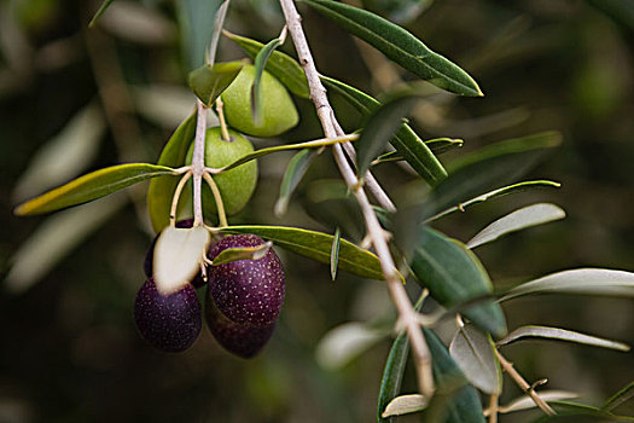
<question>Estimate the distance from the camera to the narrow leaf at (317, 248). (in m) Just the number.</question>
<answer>0.235</answer>
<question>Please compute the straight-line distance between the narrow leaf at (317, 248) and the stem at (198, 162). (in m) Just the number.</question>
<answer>0.034</answer>
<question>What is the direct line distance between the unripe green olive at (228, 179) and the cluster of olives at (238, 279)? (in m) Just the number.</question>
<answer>0.034</answer>
